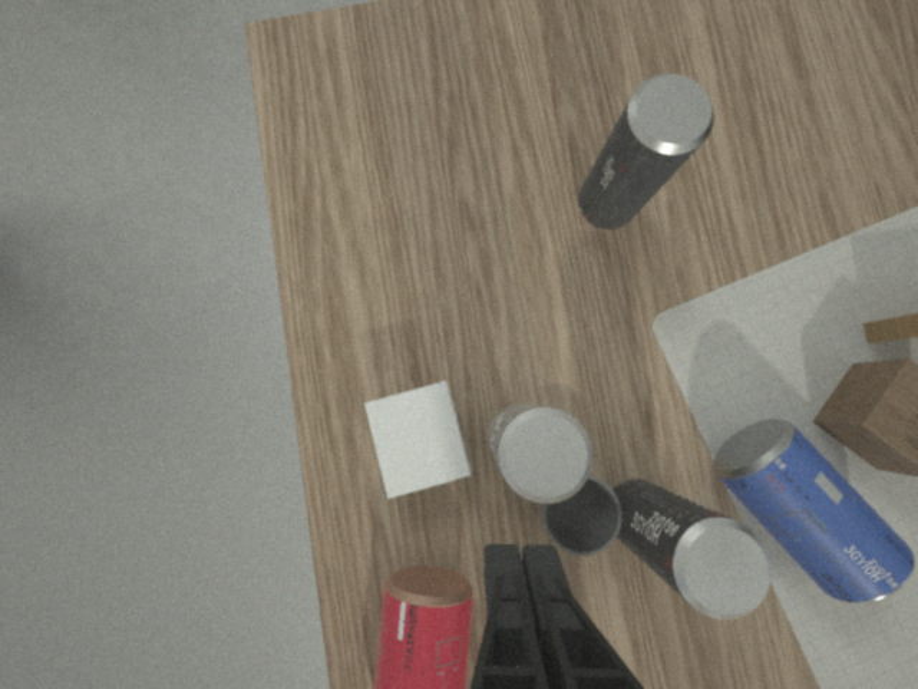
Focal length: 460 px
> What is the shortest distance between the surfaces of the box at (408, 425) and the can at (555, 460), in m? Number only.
0.019
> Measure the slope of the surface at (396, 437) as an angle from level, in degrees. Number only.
0
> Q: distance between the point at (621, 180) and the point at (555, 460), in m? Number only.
0.202
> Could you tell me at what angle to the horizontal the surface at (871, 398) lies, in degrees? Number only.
89
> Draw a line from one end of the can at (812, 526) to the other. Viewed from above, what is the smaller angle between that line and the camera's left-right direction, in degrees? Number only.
49
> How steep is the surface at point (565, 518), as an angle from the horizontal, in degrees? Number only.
0
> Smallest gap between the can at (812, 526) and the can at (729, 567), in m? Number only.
0.036
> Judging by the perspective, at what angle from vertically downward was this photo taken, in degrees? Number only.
7
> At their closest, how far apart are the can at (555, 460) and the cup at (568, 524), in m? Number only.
0.011
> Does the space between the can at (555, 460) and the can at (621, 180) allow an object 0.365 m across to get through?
no
